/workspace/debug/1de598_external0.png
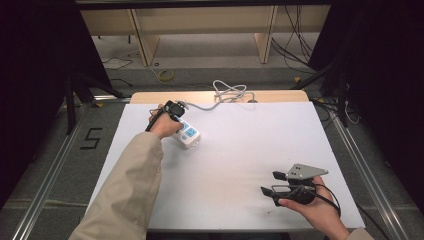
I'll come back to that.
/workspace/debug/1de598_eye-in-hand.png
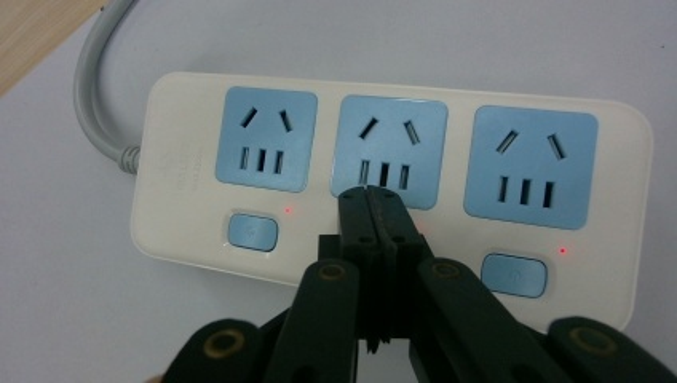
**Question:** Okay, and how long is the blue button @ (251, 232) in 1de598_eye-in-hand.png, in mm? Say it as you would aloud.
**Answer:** Eighteen millimetres.

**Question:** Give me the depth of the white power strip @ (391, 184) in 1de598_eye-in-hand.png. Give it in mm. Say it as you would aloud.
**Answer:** One hundred nine millimetres.

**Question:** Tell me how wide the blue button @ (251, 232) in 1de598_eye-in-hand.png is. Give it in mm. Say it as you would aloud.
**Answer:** Eleven millimetres.

